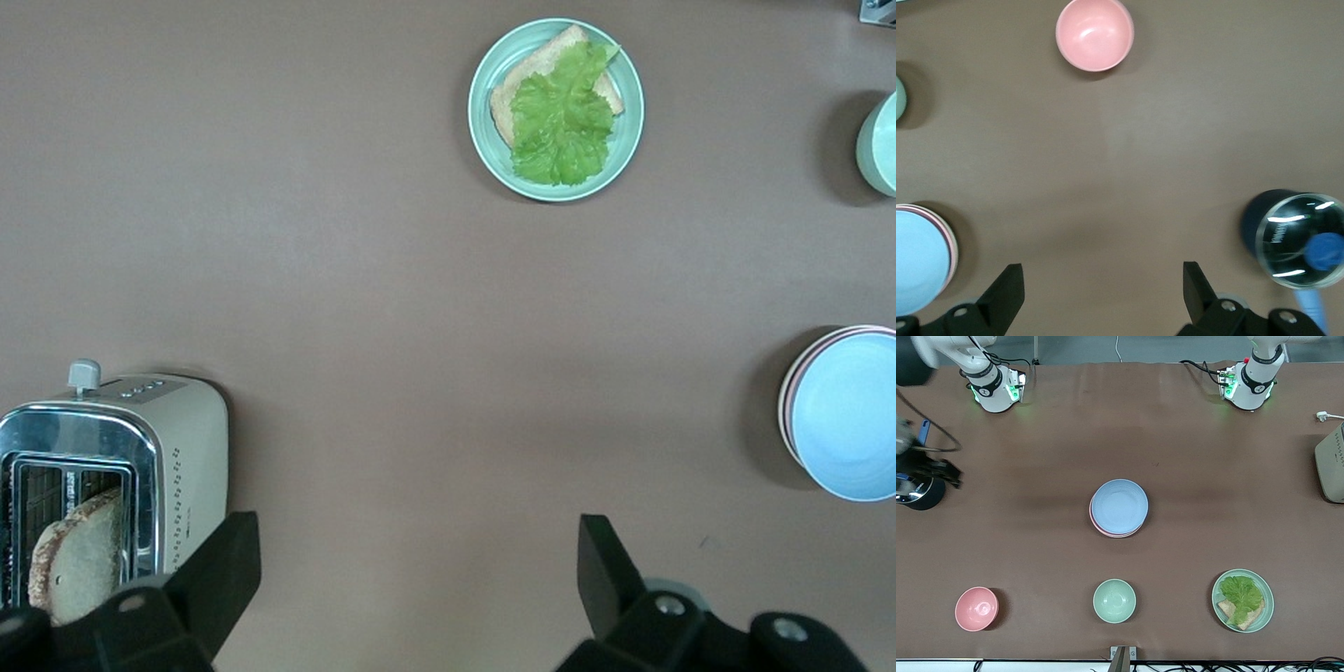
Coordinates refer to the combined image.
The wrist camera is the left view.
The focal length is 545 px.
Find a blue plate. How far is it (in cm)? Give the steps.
Position in the image: (854, 419)
Endpoints: (843, 339), (843, 497)
Size in the image = 497 - 339 = 158 px
True size ≈ 19.2 cm
Distance from the camera = focal length * true size / size in the image = 545 * 19.2 / 158 = 66.2 cm
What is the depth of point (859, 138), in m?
0.640
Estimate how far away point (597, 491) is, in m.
0.675
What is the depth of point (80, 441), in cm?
46.9
